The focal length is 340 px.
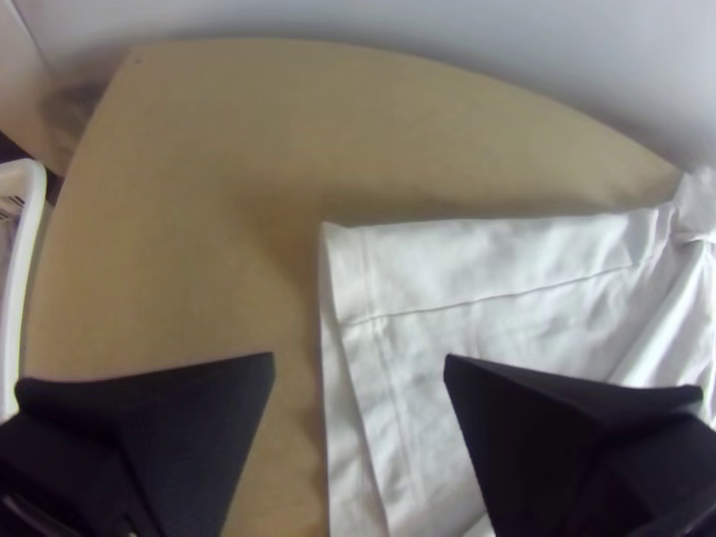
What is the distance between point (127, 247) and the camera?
20.7cm

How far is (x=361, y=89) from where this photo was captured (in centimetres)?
24.8

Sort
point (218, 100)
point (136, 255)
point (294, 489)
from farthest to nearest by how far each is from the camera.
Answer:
point (218, 100), point (136, 255), point (294, 489)

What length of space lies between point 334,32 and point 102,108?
287mm

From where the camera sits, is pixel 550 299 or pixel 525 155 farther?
pixel 525 155

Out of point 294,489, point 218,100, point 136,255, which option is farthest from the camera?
point 218,100

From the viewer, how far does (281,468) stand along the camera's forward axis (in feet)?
0.61

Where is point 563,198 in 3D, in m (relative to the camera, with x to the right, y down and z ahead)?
(0.170, -0.059, 0.244)

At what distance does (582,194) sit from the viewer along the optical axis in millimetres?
248

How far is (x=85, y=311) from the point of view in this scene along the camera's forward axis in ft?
0.63

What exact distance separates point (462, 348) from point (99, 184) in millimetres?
301

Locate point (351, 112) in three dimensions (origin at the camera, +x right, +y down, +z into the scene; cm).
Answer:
(-0.5, -11.8, 24.2)

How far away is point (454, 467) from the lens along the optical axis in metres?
0.19

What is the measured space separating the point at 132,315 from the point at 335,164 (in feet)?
0.58

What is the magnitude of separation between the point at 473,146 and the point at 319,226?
13.6 centimetres

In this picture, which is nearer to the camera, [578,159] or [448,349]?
[448,349]

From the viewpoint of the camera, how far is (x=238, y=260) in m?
0.21

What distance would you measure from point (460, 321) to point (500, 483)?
5.94 inches

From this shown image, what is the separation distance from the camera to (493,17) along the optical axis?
294 mm

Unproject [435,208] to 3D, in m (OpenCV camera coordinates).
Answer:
(0.053, -0.042, 0.231)

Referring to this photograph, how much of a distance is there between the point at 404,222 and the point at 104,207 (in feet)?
0.75

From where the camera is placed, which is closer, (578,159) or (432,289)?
(432,289)

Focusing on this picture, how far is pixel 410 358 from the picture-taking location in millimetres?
205
